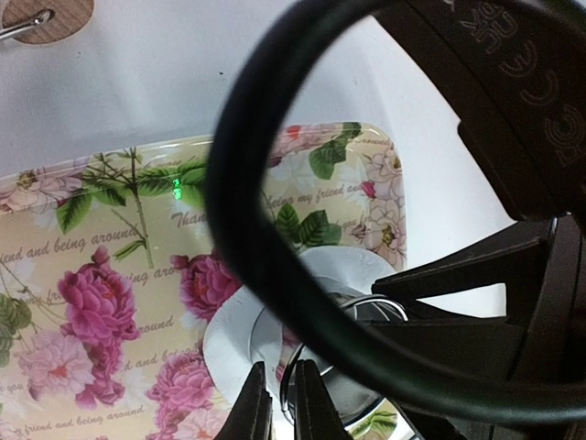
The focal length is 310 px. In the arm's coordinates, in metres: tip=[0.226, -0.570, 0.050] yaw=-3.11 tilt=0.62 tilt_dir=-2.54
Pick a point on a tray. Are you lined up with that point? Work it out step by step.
Tray: pixel (114, 279)
Spot straight below the gripper: (245, 332)
Offset right in the image ≈ -0.048 m
Offset up in the image ≈ 0.028 m
Image right, in the arm's axes = (cos(yaw), sin(yaw)) = (cos(-3.11), sin(-3.11)) = (-1.000, -0.032)
Image up, in the arm's axes = (-sin(yaw), cos(yaw)) = (0.032, -1.000)
Move = offset right · image right + offset up · image up = -0.048 · (-1.000, -0.032) + 0.028 · (0.032, -1.000) = (0.049, -0.026) m
Goal = tip + move = (0.226, -0.570) + (0.049, -0.026) = (0.275, -0.596) m
Length of the move = √(0.049² + (-0.026)²) = 0.055 m
Lined up (within 0.02 m)? 0.055 ≥ 0.02, so no
